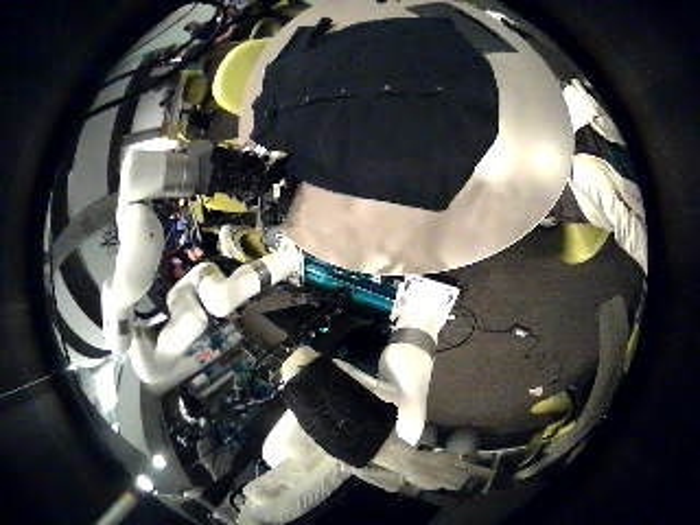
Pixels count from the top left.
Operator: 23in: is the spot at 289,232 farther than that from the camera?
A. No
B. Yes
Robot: A
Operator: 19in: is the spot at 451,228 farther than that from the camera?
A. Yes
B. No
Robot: B
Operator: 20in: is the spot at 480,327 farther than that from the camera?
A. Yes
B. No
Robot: A
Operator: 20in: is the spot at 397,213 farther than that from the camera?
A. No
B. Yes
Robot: A
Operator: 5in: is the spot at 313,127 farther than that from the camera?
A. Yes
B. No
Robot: A
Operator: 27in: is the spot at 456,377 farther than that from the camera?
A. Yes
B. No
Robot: A
